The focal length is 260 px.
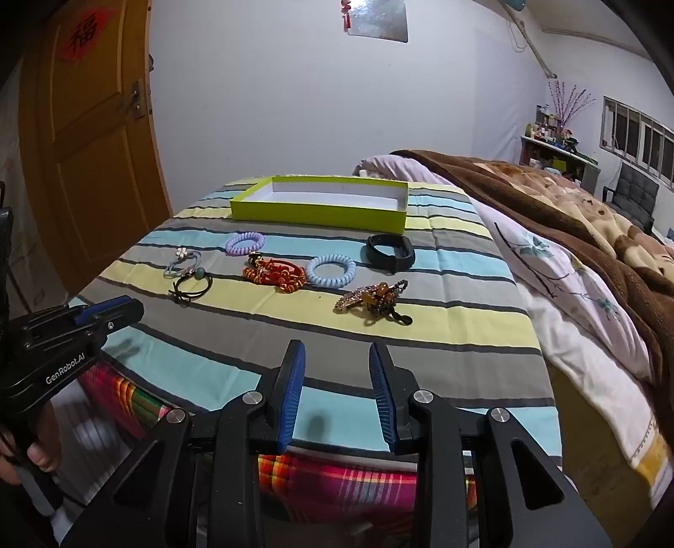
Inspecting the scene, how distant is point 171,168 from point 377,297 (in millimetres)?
1483

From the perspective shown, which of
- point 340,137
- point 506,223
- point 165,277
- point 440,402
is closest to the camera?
point 440,402

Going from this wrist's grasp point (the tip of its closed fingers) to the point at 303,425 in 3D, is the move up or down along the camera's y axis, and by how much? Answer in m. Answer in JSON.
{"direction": "down", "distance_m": 0.054}

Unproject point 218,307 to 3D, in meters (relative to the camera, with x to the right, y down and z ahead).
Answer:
(-0.116, 0.024, 0.239)

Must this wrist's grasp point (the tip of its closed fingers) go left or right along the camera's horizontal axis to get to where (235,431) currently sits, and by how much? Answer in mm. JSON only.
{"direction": "left", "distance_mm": 30}

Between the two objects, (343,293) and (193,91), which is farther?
(193,91)

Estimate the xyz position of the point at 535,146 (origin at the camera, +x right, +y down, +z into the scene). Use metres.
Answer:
(1.875, -1.280, 1.620)

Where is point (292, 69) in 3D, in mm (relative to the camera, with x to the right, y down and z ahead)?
(-231, -1147, 1029)

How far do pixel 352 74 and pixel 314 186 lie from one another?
3.903 feet

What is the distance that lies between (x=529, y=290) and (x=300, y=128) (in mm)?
1350

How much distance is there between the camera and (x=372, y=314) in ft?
0.751

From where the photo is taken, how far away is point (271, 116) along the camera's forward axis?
3.825 ft

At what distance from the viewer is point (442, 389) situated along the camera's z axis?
6.43 inches

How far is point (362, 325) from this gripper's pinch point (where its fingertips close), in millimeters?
92

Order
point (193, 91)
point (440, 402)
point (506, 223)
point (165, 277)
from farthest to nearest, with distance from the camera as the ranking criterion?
point (193, 91), point (506, 223), point (165, 277), point (440, 402)

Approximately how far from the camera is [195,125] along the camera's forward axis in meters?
1.054

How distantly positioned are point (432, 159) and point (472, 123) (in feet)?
4.217

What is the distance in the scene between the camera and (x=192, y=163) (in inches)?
46.29

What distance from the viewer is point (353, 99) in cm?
122.1

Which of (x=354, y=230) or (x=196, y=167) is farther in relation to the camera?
(x=196, y=167)

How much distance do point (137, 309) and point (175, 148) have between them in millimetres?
1396

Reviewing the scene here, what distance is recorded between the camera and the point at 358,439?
138 millimetres

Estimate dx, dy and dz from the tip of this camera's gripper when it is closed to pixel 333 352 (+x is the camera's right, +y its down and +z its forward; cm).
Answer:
(-0.2, 1.7, 6.6)

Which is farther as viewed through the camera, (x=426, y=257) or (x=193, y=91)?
(x=193, y=91)

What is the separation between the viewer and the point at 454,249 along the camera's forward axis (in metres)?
0.308

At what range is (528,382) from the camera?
154 millimetres

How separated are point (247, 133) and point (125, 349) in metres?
1.355
